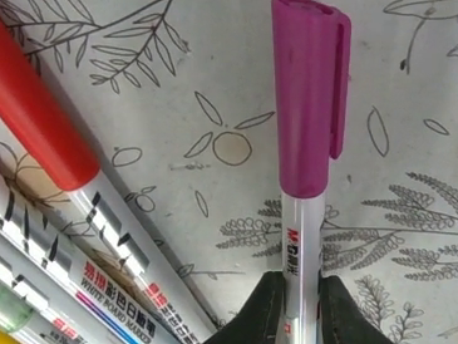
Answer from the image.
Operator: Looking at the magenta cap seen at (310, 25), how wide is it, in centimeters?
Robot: Around 1.4 centimeters, I'd say.
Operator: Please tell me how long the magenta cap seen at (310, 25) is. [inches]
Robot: I'd say 1.5 inches.
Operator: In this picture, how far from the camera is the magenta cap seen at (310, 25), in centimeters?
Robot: 9.2 centimeters, roughly.
